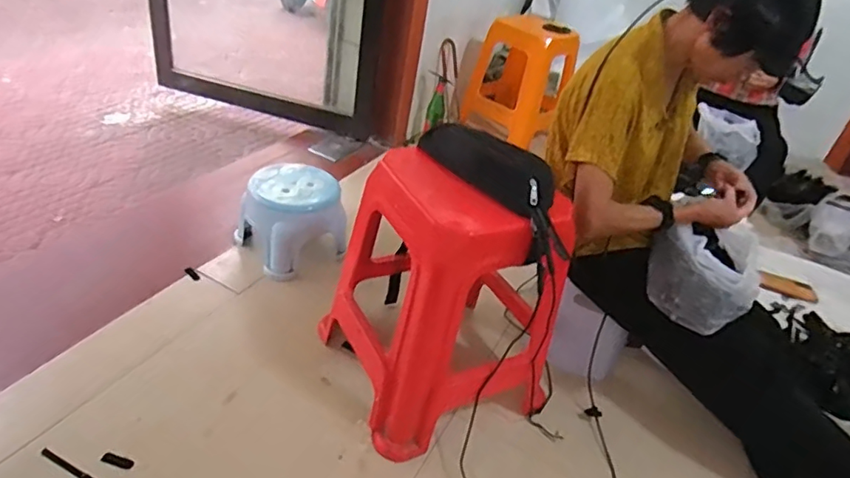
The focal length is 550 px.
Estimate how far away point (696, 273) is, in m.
1.02
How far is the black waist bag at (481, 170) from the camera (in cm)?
97.9
